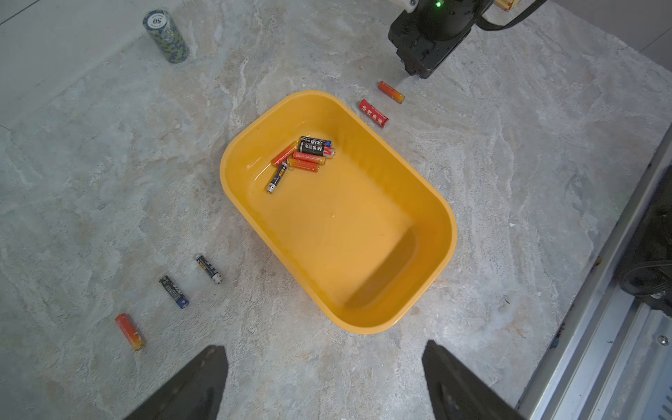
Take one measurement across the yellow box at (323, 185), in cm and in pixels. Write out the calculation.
Real size ≈ 24.1 cm
Opposite edges: (262, 115), (420, 297)
Size in the image = √((420 - 262)² + (297 - 115)²) = 241 px
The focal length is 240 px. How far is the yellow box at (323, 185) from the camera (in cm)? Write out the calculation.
Depth = focal length · real size / size in the image = 240 · 24.1 / 241 = 24.0 cm
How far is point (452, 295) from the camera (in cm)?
28.1
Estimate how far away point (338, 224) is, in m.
0.297
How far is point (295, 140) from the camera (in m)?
0.323
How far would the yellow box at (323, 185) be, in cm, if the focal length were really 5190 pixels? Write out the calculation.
Depth = focal length · real size / size in the image = 5190 · 24.1 / 241 = 519.0 cm
